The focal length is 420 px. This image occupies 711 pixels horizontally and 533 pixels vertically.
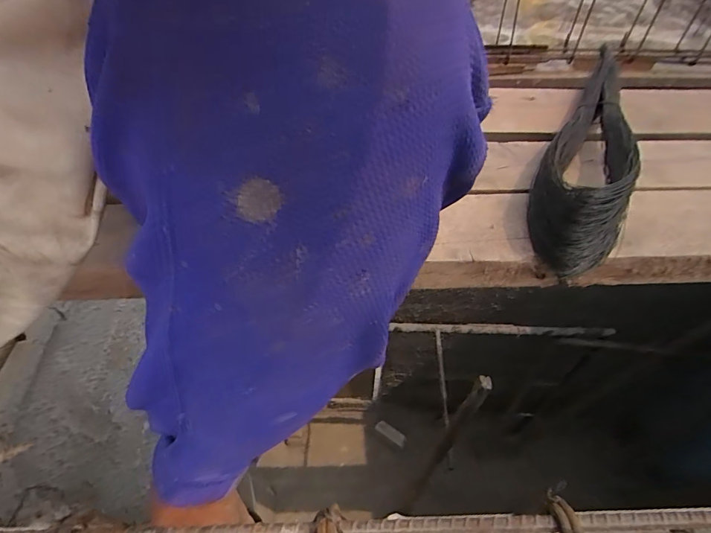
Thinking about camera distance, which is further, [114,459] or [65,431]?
[114,459]

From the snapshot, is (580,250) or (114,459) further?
(114,459)

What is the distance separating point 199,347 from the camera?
15.1 cm

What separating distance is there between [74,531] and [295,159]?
34.0cm

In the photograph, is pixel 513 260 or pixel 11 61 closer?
pixel 11 61

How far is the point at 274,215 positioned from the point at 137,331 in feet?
3.796

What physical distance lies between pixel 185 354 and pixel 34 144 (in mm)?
107

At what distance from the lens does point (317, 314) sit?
0.123 metres

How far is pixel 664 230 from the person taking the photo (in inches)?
18.52

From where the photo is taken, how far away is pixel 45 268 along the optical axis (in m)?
0.205

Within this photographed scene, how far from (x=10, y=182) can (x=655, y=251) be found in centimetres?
54.0

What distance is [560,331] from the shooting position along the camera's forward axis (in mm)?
2096

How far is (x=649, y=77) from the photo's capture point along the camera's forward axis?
127.7 cm

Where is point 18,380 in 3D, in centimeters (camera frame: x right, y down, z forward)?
(-58.5, 19.7, 72.6)

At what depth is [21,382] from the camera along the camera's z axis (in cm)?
73.0

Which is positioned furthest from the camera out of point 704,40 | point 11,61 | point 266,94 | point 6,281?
point 704,40

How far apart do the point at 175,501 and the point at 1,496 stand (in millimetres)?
591

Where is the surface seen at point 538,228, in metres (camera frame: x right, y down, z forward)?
(0.198, -0.041, 0.451)

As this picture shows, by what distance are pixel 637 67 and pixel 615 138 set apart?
1.174 metres

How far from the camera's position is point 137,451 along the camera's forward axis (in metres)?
1.114

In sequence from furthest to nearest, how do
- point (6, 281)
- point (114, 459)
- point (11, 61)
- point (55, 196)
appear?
point (114, 459) → point (6, 281) → point (55, 196) → point (11, 61)

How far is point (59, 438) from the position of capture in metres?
0.816

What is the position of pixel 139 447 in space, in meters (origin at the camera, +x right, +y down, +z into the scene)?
(-0.577, 0.482, 1.116)
